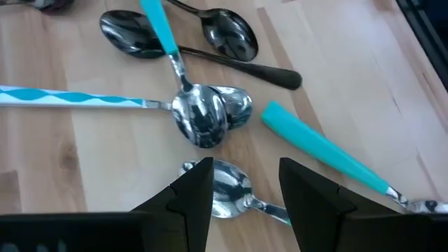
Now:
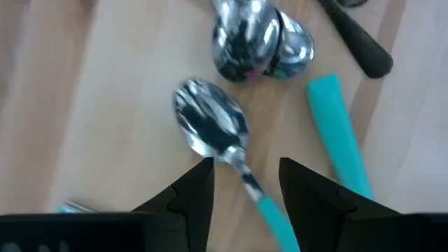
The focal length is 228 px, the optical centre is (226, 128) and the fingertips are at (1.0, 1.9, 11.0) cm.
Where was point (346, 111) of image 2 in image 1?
[296, 118]
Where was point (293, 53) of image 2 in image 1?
[242, 104]
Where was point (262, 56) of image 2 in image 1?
[220, 118]
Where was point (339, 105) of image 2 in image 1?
[288, 116]
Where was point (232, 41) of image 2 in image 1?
[194, 122]
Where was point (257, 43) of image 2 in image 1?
[212, 113]
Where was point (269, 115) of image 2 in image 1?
[250, 155]
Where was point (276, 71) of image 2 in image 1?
[234, 123]
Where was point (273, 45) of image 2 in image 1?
[222, 108]
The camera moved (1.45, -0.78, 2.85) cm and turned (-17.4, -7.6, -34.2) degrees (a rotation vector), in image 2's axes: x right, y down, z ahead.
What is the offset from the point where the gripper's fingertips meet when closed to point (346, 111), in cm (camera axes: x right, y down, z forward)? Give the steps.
Match in image 1: (296, 118)
Lens distortion: small
With the camera's turn undone = (296, 118) rotated by (17.4, 7.6, 34.2) degrees = (346, 103)
Disparity in y = 103 - 111 = -8 px, too small to triangulate
Depth by eye ≈ 13.3 cm
Right of the camera = (x - centre x) · depth / focal length = (346 - 226) · 13.3 / 228 = 7.0 cm
Down from the camera = (y - centre y) · depth / focal length = (111 - 128) · 13.3 / 228 = -1.0 cm
From the fingertips = (right, down, depth) - fingertips = (7.0, -1.0, 13.3) - (1.0, 1.9, 11.0) = (6.0, -2.9, 2.3) cm
Would the fingertips close on that exact spot? no
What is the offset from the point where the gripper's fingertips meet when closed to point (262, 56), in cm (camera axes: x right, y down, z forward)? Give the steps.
Match in image 1: (220, 118)
Lens distortion: small
With the camera's turn undone = (220, 118) rotated by (17.4, 7.6, 34.2) degrees = (278, 57)
Disparity in x = 278 - 262 = 16 px
Pixels from centre = 278 - 226 = 52 px
Depth = (focal length · move right - pixels from centre · move ahead) / disparity = (228 · 1.45 - 52 · 2.85) / 16 = (330.6 - 148.2) / 16 = 182.4 / 16 = 11.4 cm
Right of the camera = (x - centre x) · depth / focal length = (262 - 226) · 11.4 / 228 = 1.8 cm
Down from the camera = (y - centre y) · depth / focal length = (56 - 128) · 11.4 / 228 = -3.6 cm
From the fingertips = (right, down, depth) - fingertips = (1.8, -3.6, 11.4) - (1.0, 1.9, 11.0) = (0.8, -5.5, 0.4) cm
Would the fingertips close on that exact spot? no
